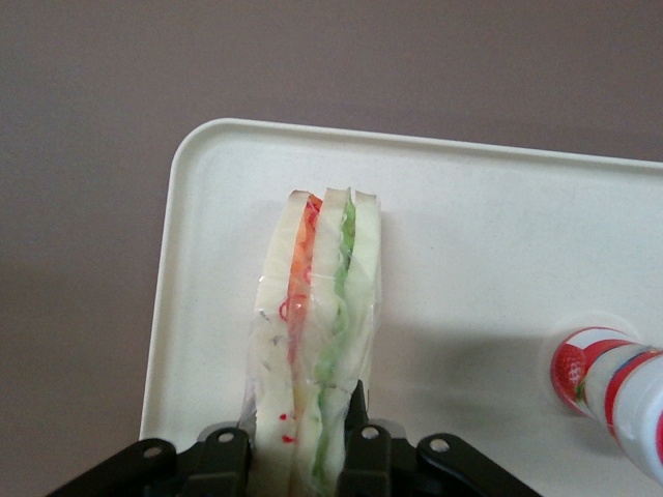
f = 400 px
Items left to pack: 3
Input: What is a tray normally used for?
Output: It is used for holding and carrying items such as food.
Input: In the actual world, the tray located at (477, 238) is how far from the sandwich located at (300, 462)?
Output: 6.3 inches
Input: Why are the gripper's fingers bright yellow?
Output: They aren't yellow; they're black.
Input: Farther one, pixel (512, 200) or the sandwich located at (300, 462)?
Output: pixel (512, 200)
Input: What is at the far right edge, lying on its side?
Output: It is a white and red container with a strawberry picture on it.
Input: Can you measure pixel (512, 200) to pixel (542, 444)?
Output: 5.5 inches
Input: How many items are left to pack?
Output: 3 items.
